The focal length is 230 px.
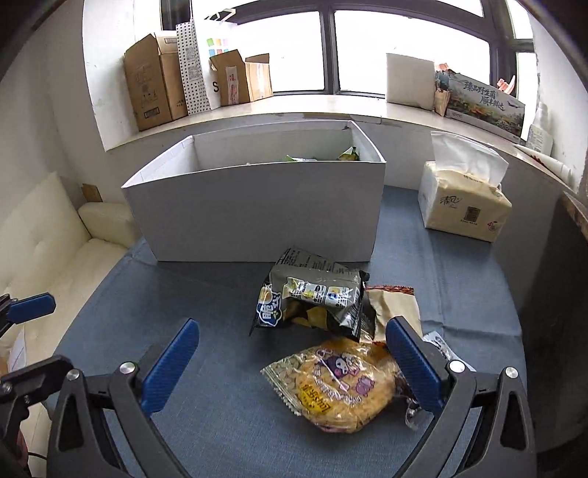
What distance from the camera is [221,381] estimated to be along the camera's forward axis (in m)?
0.157

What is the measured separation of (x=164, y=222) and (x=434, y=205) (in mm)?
344

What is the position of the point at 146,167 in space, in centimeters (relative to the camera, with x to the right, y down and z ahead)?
(-19.9, -10.0, 25.0)

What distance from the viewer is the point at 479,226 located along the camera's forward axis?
250 mm

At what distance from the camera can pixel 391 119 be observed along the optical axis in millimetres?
328

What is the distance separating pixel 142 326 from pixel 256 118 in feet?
1.335

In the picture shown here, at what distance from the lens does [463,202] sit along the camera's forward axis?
242 mm

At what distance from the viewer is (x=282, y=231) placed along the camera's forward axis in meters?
0.231

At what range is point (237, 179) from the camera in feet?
0.640

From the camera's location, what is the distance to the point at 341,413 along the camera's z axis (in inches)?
4.59

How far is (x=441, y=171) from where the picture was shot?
262mm

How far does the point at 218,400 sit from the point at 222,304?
0.101 m

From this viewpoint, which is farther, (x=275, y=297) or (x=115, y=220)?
(x=115, y=220)

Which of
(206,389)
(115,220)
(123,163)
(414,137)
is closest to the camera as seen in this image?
(206,389)

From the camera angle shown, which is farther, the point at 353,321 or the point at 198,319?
the point at 198,319

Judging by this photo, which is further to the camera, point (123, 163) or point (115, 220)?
point (115, 220)

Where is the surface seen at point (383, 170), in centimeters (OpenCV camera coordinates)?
(7.7, -6.0, 18.0)

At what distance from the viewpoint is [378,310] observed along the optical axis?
18.1 cm

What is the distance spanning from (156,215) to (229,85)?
67.3cm

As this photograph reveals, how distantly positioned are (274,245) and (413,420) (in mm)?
219

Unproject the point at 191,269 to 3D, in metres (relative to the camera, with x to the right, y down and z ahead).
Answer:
(-0.129, 0.037, 0.263)

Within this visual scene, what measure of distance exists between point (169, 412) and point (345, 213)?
0.247 m

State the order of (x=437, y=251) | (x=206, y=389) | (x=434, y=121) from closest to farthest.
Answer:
(x=206, y=389)
(x=437, y=251)
(x=434, y=121)
